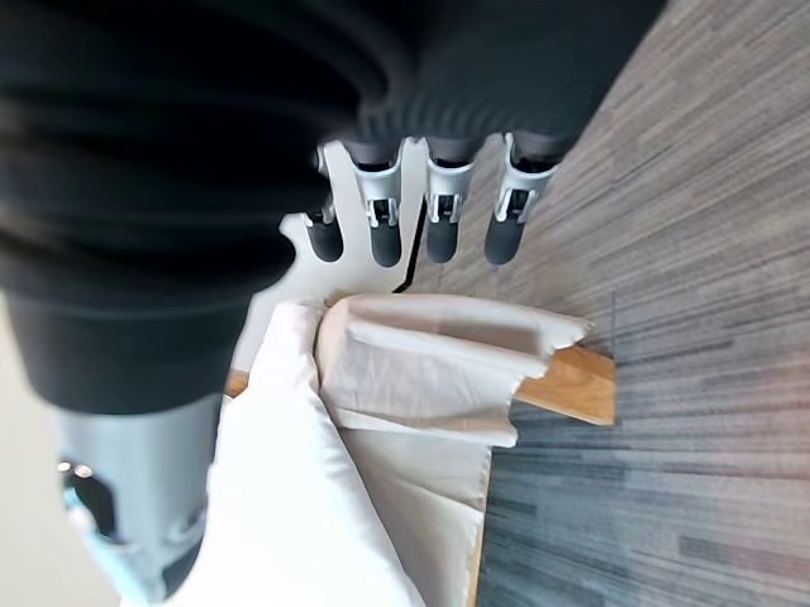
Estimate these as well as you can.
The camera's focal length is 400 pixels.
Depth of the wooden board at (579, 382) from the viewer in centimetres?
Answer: 66.9 cm
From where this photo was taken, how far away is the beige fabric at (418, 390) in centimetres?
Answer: 56.1 cm
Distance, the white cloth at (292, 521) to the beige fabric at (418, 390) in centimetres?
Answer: 22.7 cm
